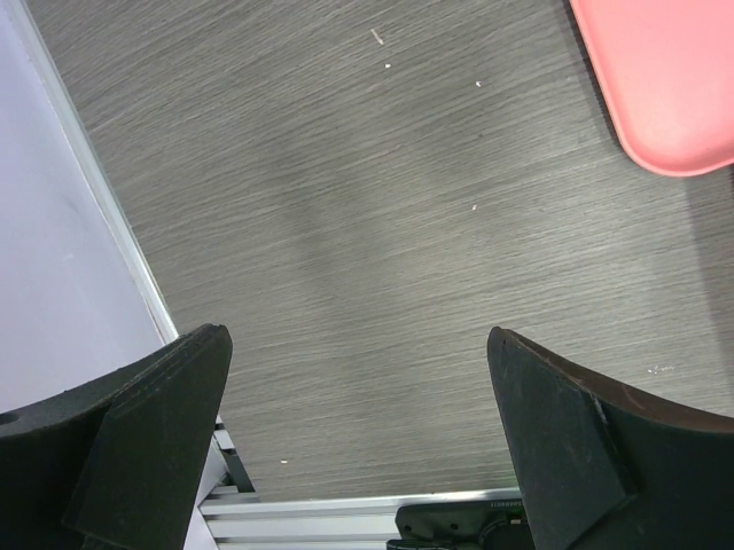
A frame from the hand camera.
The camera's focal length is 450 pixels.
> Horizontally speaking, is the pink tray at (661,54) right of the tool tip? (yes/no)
yes
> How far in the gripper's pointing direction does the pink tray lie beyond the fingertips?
~15.2 centimetres
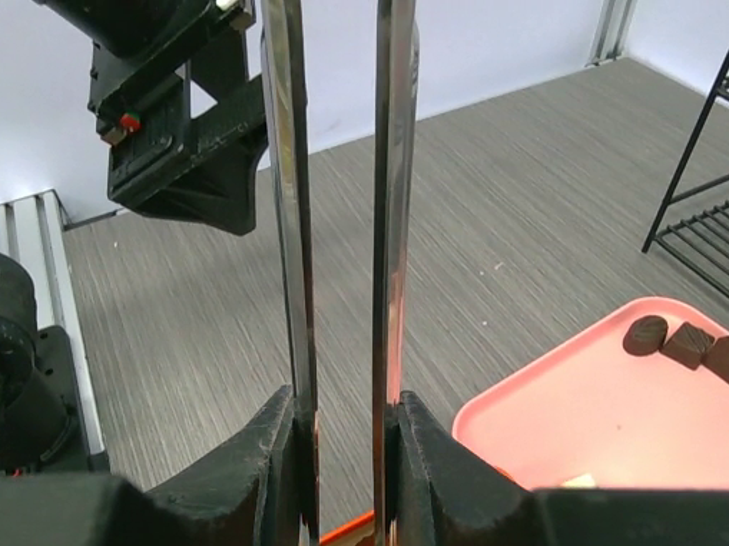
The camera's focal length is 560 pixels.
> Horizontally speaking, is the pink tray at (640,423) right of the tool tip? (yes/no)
yes
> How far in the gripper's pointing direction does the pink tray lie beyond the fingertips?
~10.9 centimetres
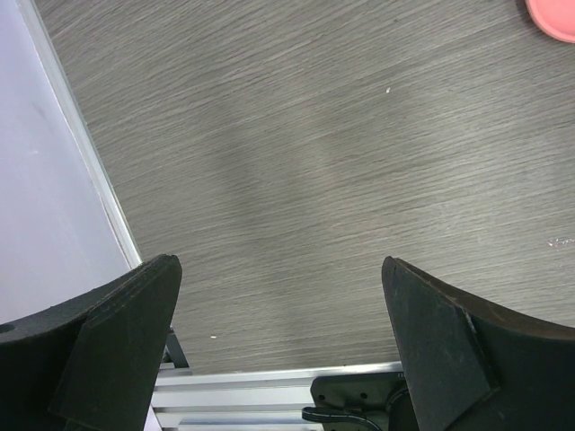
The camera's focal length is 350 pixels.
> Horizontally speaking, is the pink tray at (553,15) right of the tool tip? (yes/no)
yes
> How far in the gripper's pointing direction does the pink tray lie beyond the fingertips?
~13.4 centimetres
